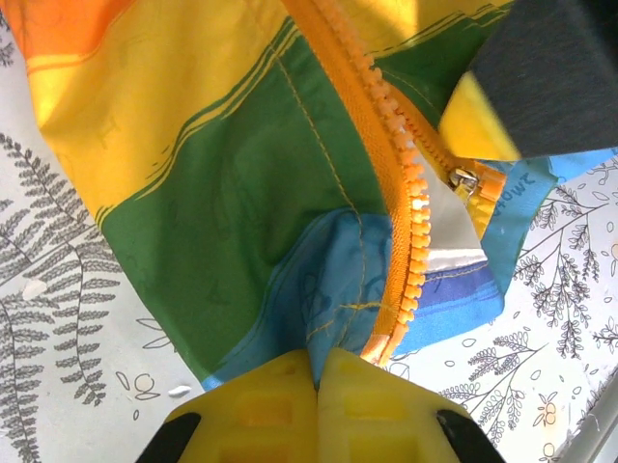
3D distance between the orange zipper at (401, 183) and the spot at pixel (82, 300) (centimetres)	11
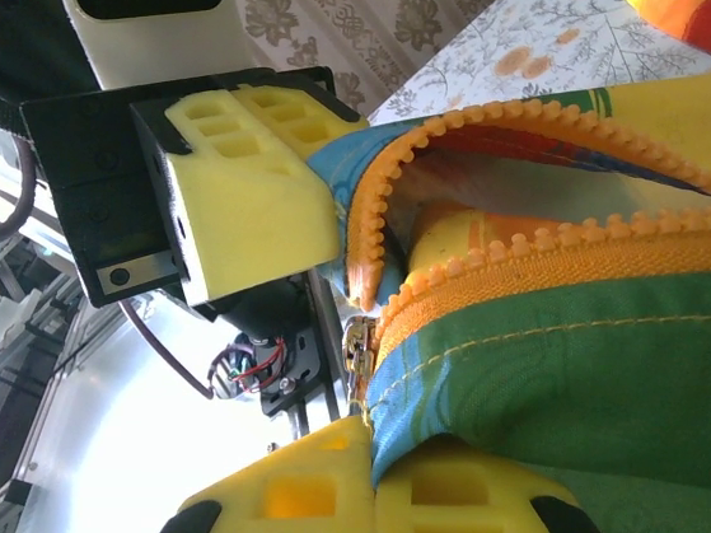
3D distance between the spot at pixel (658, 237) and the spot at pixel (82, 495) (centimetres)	66
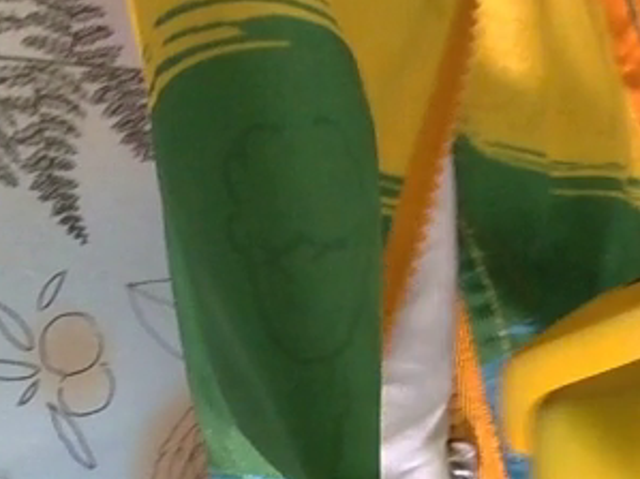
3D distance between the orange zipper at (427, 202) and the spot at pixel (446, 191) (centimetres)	1
